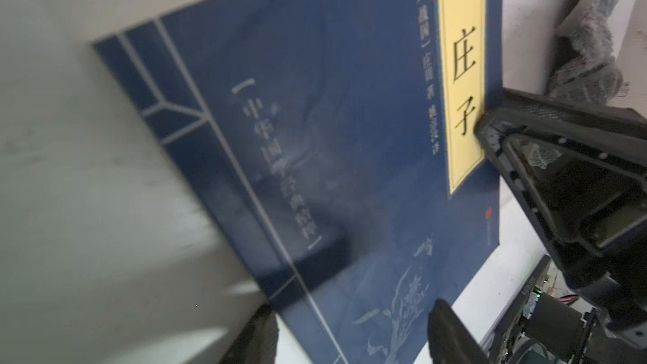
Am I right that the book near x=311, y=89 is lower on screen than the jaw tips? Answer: no
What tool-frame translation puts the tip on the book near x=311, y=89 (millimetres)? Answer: 11 to the left, 65 up, 12 forward
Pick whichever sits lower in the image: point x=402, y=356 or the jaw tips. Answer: point x=402, y=356
